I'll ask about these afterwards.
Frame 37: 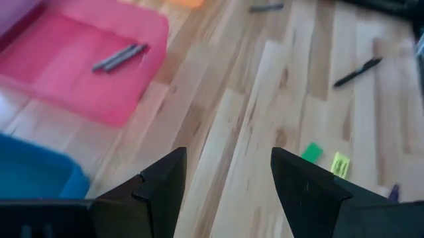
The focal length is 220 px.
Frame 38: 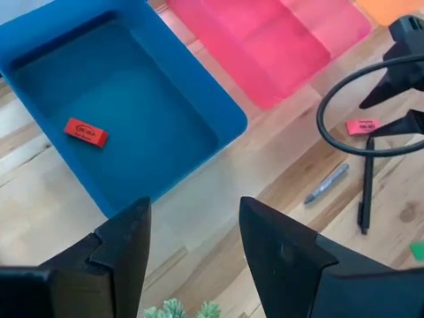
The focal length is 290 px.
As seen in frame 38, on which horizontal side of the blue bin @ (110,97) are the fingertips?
Right
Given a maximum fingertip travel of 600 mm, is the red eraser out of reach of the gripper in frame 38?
Nope
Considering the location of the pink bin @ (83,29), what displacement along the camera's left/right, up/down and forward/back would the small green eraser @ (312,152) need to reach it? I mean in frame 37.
Left 390 mm, up 216 mm, forward 55 mm
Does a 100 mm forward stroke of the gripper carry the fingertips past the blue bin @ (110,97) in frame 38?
Nope
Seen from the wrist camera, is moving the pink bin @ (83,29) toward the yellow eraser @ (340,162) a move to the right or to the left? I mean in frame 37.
Right
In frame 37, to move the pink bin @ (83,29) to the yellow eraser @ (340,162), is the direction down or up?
Down
